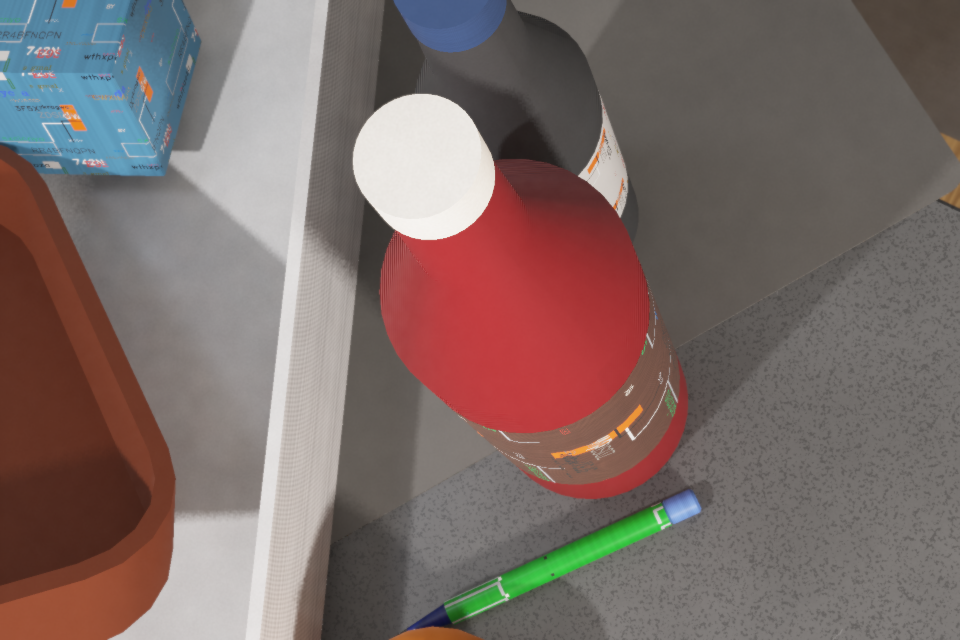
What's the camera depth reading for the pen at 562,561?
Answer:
Approx. 26.2 in
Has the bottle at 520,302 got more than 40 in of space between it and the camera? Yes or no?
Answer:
No
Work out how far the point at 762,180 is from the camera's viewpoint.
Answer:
Approx. 27.3 in
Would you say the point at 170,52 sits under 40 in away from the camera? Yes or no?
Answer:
Yes
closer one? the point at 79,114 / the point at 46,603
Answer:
The point at 46,603
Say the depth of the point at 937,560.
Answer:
Approx. 25.5 in
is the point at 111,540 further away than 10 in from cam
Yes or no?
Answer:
Yes
